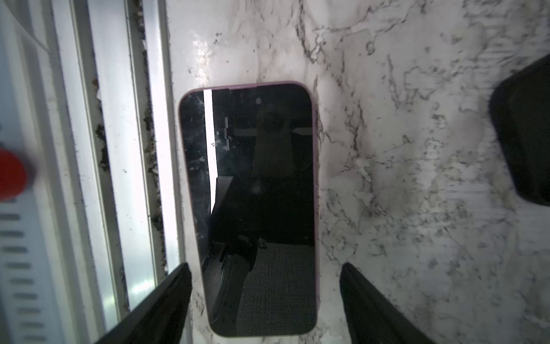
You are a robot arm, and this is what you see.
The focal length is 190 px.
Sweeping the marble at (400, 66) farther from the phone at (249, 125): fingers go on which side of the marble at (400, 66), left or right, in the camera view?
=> left
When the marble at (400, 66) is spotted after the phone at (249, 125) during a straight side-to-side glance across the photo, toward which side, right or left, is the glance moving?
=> right
